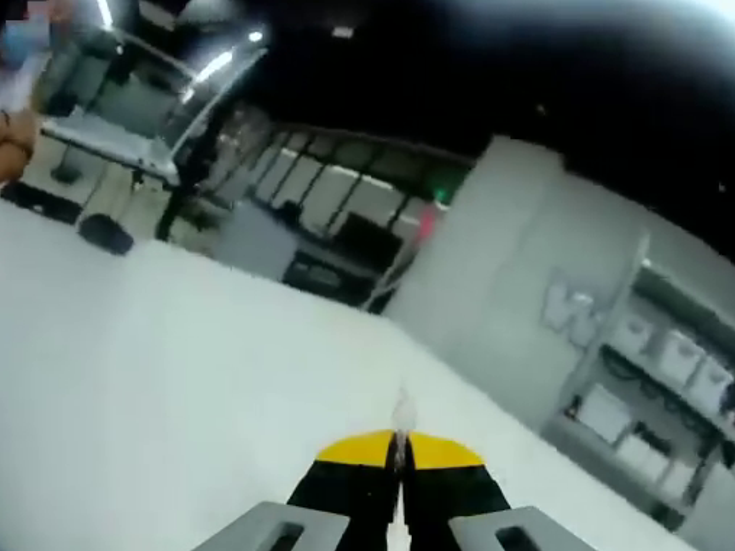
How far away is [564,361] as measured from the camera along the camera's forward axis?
6.550 feet

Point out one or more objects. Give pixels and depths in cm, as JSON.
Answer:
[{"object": "back wall", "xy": [524, 235], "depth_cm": 241.8}]

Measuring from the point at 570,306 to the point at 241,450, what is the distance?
8.463ft

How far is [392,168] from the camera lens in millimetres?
3867

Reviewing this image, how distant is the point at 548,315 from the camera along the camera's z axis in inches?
85.80

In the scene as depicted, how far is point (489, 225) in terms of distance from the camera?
259.2 centimetres

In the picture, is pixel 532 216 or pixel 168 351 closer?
pixel 168 351

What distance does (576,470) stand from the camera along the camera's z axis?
54.9 centimetres

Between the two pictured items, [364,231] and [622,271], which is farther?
[364,231]

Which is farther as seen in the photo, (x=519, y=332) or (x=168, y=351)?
(x=519, y=332)

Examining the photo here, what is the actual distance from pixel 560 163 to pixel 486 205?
869 millimetres

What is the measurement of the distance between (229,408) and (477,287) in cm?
250.9

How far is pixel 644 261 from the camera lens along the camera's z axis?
135.5cm

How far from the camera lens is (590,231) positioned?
214.7cm

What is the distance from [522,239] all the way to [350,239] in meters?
1.76

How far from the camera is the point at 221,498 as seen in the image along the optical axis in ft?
0.48

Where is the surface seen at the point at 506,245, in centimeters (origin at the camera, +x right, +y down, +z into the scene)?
(119.3, -26.7, 245.5)

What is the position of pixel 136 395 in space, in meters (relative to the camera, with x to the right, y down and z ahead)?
(-0.184, 0.090, 0.177)
